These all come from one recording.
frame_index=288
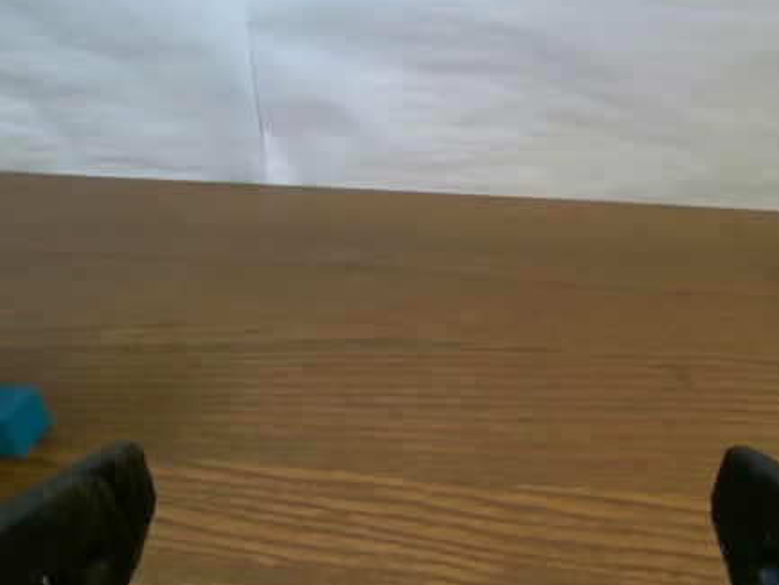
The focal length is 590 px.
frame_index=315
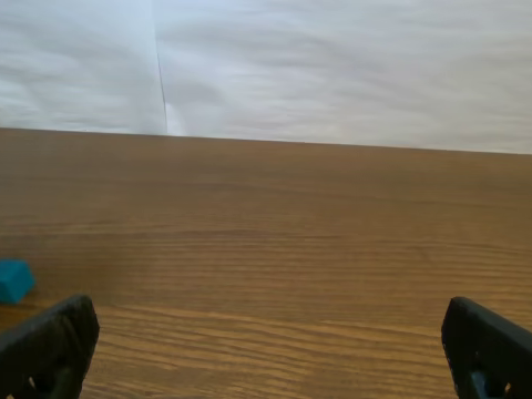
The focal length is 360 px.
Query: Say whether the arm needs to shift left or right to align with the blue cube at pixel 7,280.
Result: Left.
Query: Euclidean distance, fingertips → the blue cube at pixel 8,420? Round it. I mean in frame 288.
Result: 31 cm.
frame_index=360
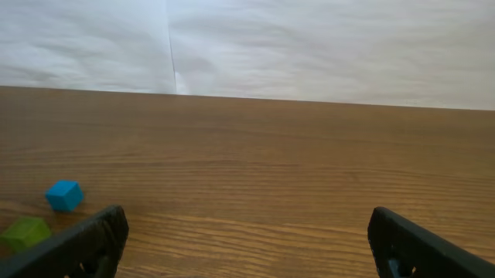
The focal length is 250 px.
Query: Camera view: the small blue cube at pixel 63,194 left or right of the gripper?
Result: Left.
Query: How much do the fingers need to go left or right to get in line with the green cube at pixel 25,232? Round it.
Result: 23 cm to the left.
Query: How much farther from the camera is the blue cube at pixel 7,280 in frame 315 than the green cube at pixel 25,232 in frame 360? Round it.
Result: 5 cm.
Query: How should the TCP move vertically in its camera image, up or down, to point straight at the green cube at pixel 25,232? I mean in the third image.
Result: Down.
